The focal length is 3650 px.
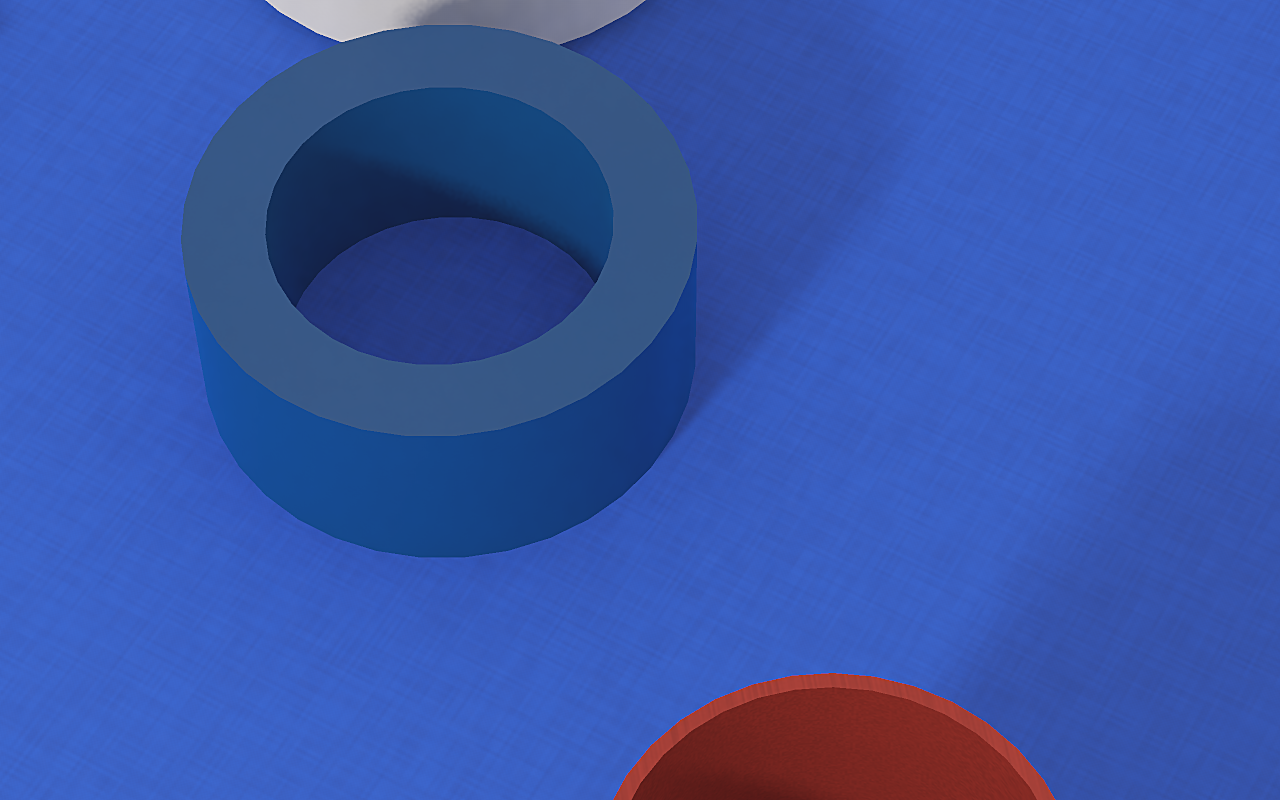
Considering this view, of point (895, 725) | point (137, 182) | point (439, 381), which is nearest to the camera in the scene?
point (895, 725)

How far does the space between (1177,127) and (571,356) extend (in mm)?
181

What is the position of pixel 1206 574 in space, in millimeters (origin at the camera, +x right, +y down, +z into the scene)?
(124, 38, 801)

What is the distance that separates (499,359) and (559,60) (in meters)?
0.08

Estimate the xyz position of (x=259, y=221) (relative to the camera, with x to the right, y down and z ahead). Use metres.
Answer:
(-0.083, -0.039, 0.797)

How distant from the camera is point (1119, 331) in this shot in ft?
2.75

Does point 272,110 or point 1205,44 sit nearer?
point 272,110

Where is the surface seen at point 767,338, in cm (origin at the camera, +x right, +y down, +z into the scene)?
(2.9, -1.4, 83.7)

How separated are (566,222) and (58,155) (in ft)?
0.41

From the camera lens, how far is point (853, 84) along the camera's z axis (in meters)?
0.88

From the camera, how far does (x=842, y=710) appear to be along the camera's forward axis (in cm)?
67.4

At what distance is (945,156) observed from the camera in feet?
2.85

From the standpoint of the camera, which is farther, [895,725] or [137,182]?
[137,182]

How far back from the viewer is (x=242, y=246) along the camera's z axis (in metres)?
0.79

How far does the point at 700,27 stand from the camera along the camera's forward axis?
89.0 cm

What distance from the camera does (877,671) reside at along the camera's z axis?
0.79 meters

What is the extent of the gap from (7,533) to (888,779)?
0.23 metres

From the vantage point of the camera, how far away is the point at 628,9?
2.908 feet

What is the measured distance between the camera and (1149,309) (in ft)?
2.76

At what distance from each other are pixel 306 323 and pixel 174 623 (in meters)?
0.07

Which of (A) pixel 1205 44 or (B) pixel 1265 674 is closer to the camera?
(B) pixel 1265 674

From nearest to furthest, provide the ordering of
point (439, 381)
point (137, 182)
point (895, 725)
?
point (895, 725) < point (439, 381) < point (137, 182)

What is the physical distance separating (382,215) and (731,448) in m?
0.10
